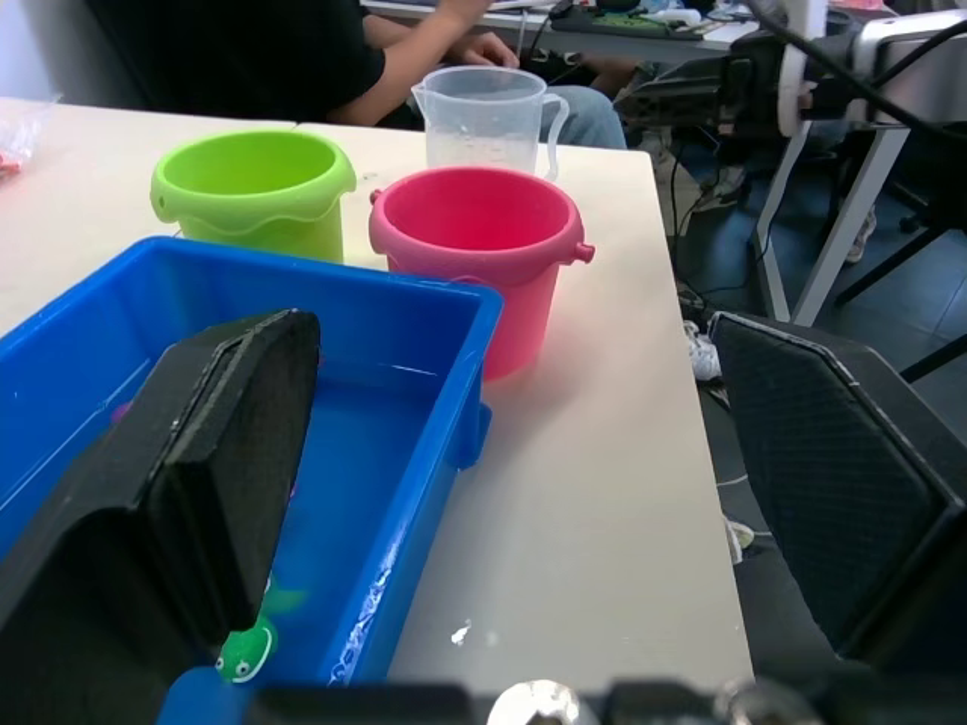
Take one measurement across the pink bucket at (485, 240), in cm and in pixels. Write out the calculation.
Physical size ≈ 11.1 cm
Endpoints: (425, 170), (548, 312)
Size in pixels = √((548 - 425)² + (312 - 170)²) = 188 px
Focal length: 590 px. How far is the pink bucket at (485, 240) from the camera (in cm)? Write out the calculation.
Distance = focal length · physical size / size in pixels = 590 · 11.1 / 188 = 34.8 cm
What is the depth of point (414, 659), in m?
0.21
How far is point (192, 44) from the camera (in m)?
0.80
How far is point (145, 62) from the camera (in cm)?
82.5
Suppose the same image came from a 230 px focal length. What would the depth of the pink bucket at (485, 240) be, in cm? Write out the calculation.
Distance = focal length · physical size / size in pixels = 230 · 11.1 / 188 = 13.6 cm
